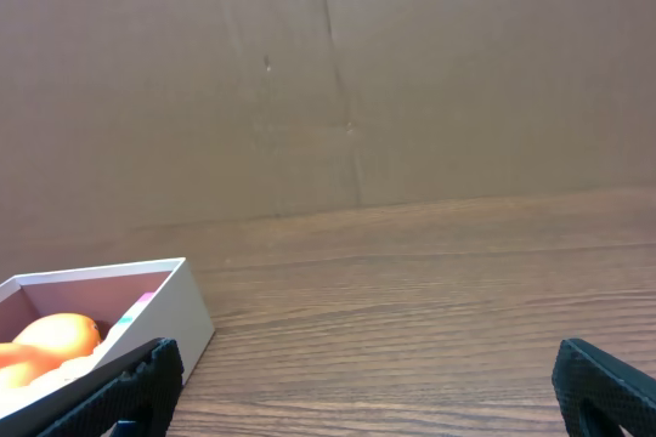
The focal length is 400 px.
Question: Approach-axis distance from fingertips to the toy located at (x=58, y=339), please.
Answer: 202 millimeters in the pointing direction.

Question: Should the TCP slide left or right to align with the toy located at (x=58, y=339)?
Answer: Confirmed: left.

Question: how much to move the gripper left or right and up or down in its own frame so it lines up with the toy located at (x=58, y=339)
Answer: The gripper should go 277 millimeters left and 177 millimeters down.

